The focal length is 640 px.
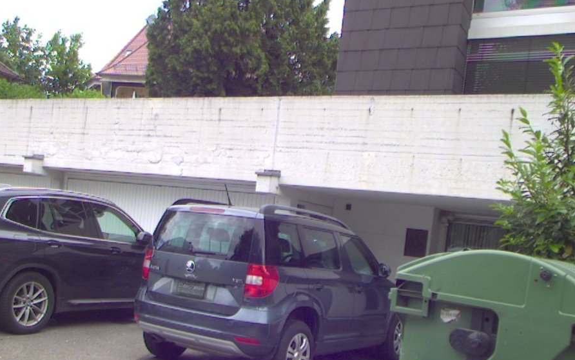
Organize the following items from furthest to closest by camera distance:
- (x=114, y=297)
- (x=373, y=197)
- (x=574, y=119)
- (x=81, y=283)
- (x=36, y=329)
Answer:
(x=373, y=197)
(x=114, y=297)
(x=81, y=283)
(x=36, y=329)
(x=574, y=119)

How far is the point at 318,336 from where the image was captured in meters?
6.21

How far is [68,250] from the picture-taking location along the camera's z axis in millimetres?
7505

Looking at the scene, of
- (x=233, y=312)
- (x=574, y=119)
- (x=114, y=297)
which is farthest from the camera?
(x=114, y=297)

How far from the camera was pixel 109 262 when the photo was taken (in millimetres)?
7915

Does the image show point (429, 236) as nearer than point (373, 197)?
No

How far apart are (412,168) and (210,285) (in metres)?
4.23

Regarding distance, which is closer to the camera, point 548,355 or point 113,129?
point 548,355

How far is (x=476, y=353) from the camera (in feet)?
9.83

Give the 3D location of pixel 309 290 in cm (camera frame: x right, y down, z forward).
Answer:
(21, 102, 601)

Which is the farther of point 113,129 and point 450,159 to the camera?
point 113,129

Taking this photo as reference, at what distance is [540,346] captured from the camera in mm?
2893

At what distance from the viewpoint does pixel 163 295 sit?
5.94 meters

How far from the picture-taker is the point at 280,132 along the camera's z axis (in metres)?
10.1

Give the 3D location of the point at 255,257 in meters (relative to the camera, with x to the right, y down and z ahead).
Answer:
(-0.29, 0.67, 5.65)

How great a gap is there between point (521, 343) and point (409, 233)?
837cm

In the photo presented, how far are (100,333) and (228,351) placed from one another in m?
2.88

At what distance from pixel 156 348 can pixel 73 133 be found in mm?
6901

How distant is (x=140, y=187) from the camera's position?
12.0 meters

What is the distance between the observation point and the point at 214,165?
34.7 feet

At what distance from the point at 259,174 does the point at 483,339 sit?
7.00m

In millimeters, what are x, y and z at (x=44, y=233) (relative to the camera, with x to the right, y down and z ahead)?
(-2845, 600, 7242)

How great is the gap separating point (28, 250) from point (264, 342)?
10.3ft
